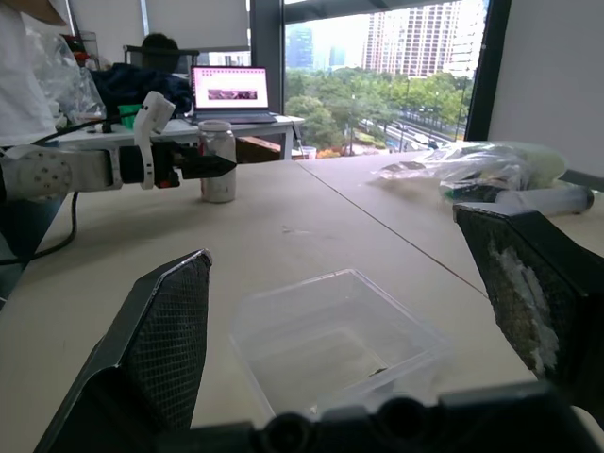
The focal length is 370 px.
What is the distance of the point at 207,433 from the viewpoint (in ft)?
0.168

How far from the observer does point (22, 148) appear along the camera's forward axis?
15.31 inches

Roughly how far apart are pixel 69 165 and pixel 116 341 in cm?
41.4

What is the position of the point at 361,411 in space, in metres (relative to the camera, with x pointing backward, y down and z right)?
(-0.051, 0.026, 0.009)

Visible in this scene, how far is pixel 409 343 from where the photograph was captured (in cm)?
26.5

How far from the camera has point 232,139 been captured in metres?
0.531

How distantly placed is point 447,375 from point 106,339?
0.763 feet

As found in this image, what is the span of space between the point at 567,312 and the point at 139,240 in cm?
40.2

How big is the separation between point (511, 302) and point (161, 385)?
0.232 ft

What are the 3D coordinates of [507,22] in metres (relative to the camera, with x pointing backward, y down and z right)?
(-0.808, -0.449, 0.463)

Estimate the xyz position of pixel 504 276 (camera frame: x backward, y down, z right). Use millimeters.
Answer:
(-77, 11, 43)

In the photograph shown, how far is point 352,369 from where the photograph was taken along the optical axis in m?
0.242

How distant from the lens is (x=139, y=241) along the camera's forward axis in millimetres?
397

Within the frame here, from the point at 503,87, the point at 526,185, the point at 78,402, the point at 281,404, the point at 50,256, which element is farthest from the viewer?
the point at 503,87

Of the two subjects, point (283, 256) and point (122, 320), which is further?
point (283, 256)

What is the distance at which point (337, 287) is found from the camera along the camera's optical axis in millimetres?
320

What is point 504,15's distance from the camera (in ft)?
2.668

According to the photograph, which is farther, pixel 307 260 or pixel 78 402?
pixel 307 260

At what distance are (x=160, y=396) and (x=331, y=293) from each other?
0.251 metres

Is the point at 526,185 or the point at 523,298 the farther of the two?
the point at 526,185

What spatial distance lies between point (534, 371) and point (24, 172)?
463 mm

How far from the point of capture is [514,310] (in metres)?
0.074

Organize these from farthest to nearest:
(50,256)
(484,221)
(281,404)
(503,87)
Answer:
(503,87) → (50,256) → (281,404) → (484,221)
